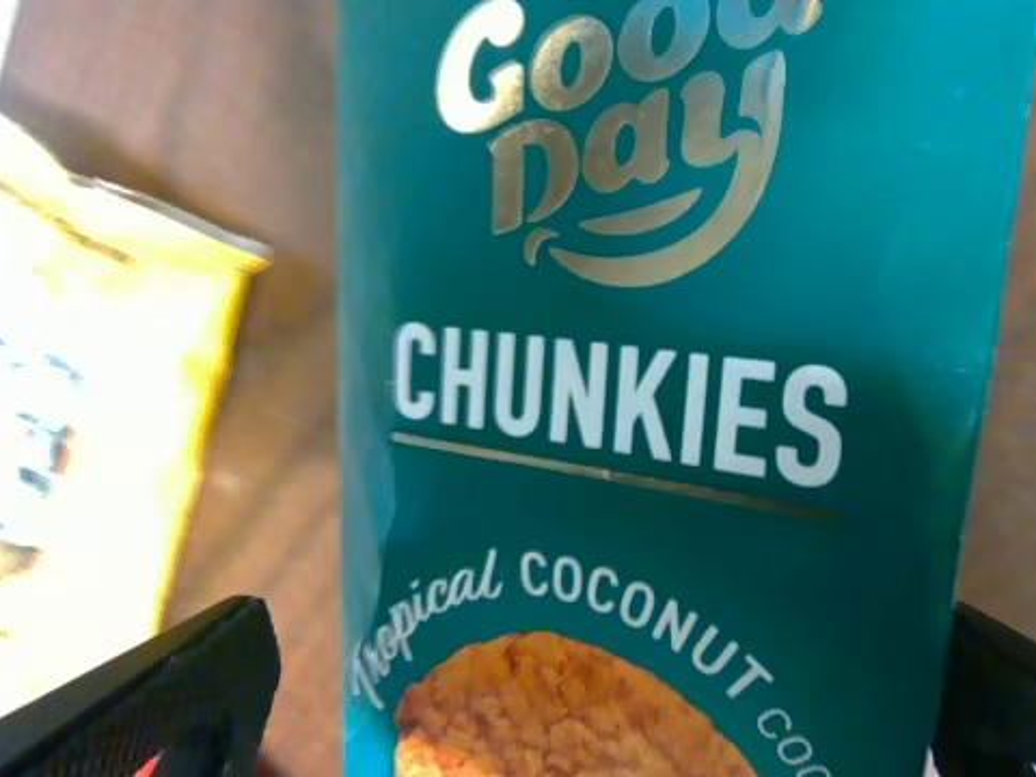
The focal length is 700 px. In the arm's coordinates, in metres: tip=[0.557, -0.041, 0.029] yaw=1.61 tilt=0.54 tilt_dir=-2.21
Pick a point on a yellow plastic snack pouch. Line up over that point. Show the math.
Yellow plastic snack pouch: pixel (70, 316)
Where the gripper would land: (583, 637)
Offset right in the picture ≈ -0.125 m
Offset up in the picture ≈ 0.041 m
Picture right, in the arm's axes = (cos(yaw), sin(yaw)) = (cos(1.61), sin(1.61)) = (-0.039, 0.999)
Picture up, in the arm's axes = (-sin(yaw), cos(yaw)) = (-0.999, -0.039)
Move = offset right · picture right + offset up · picture up = -0.125 · (-0.039, 0.999) + 0.041 · (-0.999, -0.039) = (-0.036, -0.126) m
New position = tip + move = (0.557, -0.041) + (-0.036, -0.126) = (0.521, -0.167) m
Distance to move = √((-0.036)² + (-0.126)²) = 0.131 m
Lined up before moving (within 0.02 m)? 0.131 ≥ 0.02, so no
